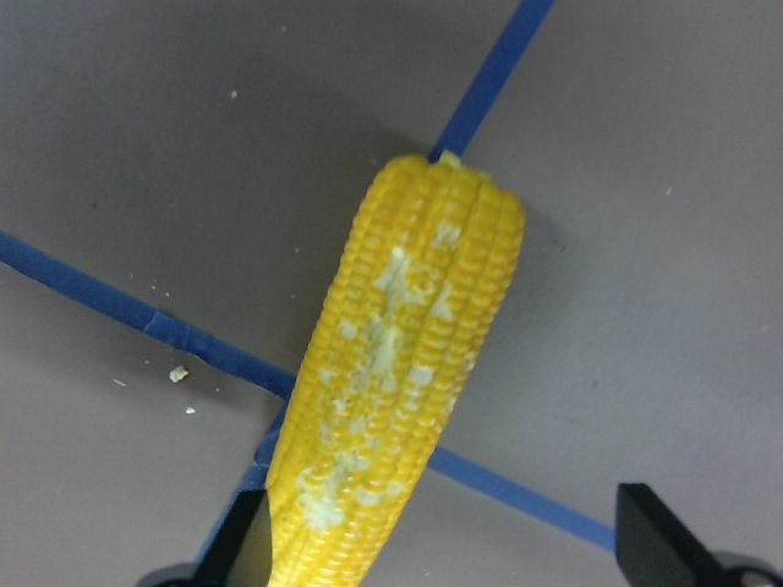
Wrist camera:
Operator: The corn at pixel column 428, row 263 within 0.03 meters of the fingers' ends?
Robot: no
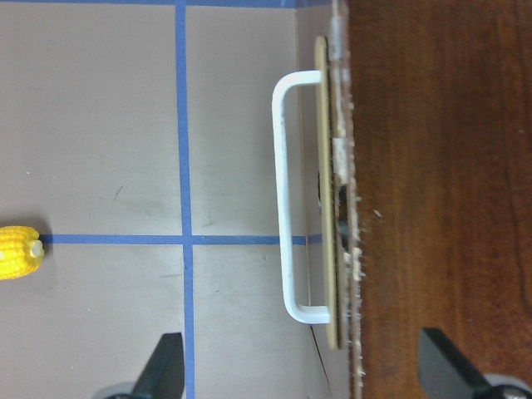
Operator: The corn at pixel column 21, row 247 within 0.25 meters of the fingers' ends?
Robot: no
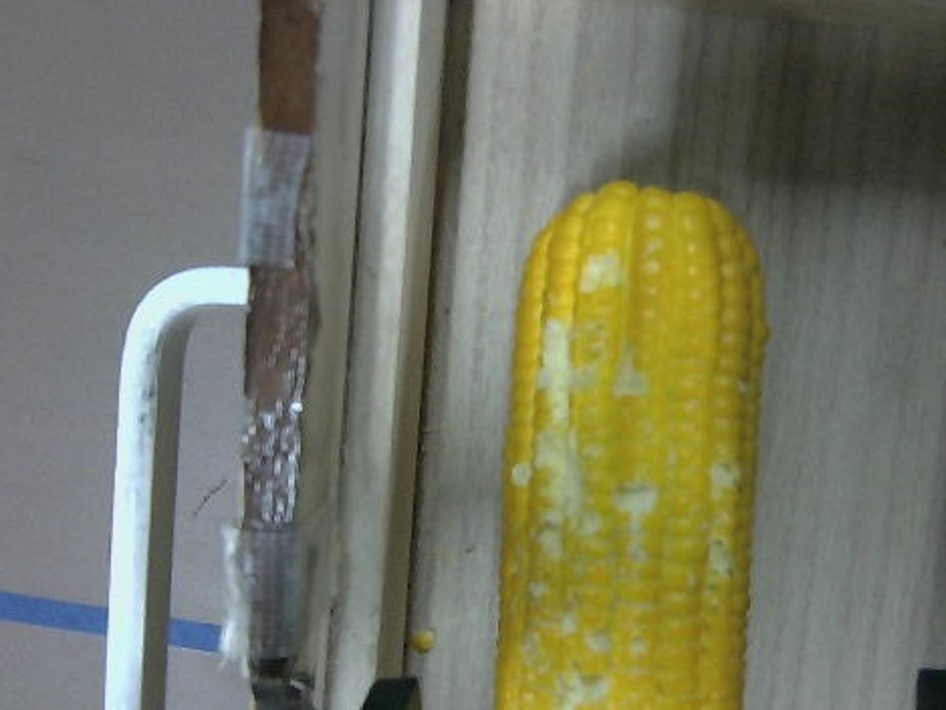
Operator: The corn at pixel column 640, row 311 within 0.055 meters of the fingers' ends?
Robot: no
